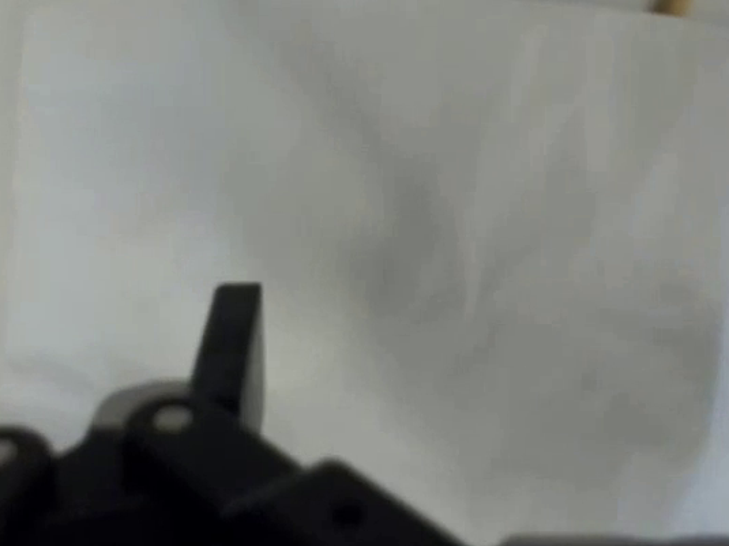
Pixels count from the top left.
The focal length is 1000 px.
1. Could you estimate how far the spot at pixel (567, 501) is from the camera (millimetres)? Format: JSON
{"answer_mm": 214}
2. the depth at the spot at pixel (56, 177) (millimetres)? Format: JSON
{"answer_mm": 183}
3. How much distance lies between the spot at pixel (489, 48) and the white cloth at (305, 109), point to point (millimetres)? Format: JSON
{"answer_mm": 36}
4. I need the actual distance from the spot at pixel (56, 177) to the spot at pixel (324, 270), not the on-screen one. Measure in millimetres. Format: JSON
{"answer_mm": 53}
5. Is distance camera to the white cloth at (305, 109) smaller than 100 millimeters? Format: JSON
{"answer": false}
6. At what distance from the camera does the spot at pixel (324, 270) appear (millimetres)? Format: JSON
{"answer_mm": 194}
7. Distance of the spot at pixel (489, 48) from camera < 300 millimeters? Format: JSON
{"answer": true}
